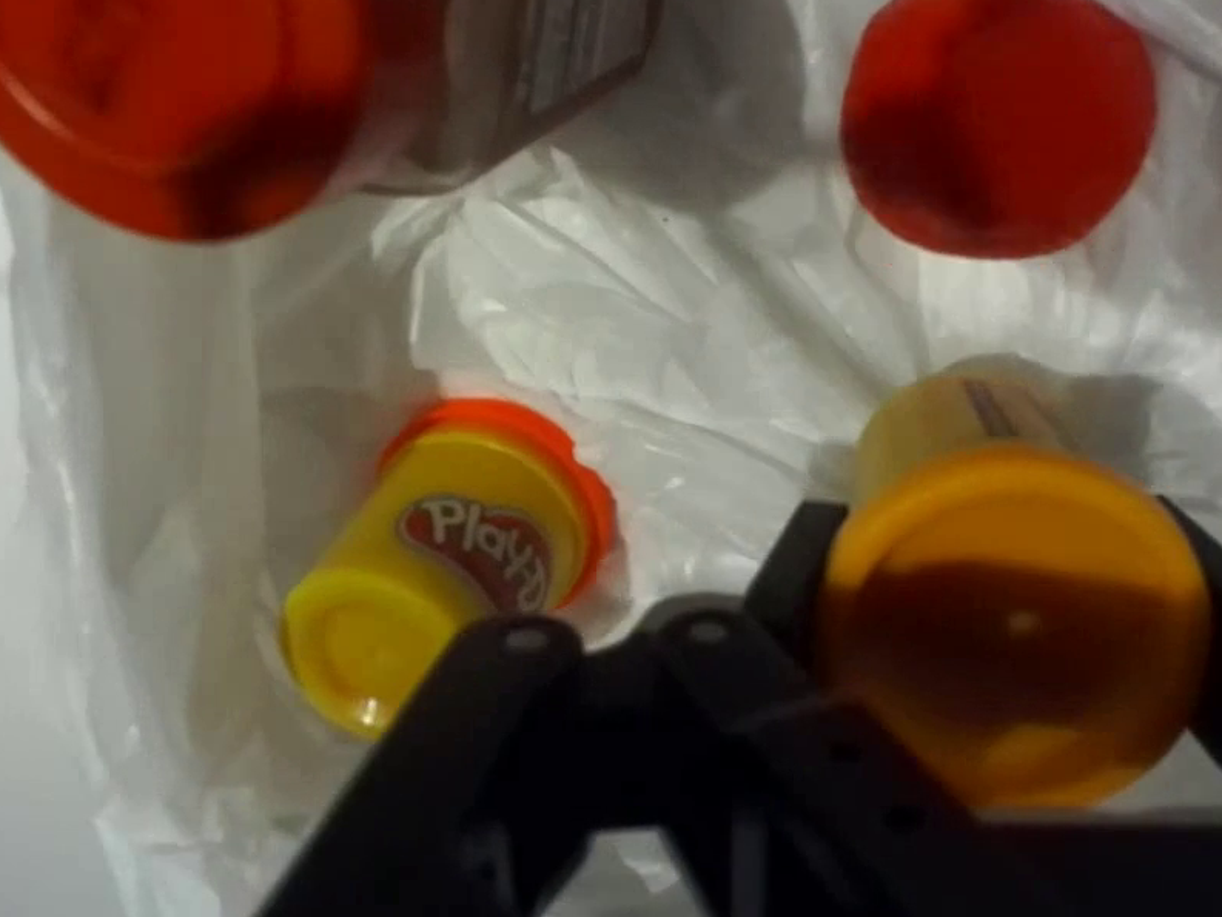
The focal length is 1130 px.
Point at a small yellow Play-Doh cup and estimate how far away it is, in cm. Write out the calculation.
Location: (469, 506)
Opposite edges: (283, 662), (574, 450)
Span in pixels = √((574 − 283)² + (662 − 450)²) = 360 px
Physical span ≈ 6.6 cm
Depth = focal length × physical span / span in pixels = 1130 × 6.6 / 360 = 20.7 cm
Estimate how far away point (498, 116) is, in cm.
12.9
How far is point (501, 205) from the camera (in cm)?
20.7
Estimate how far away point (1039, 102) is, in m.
0.15
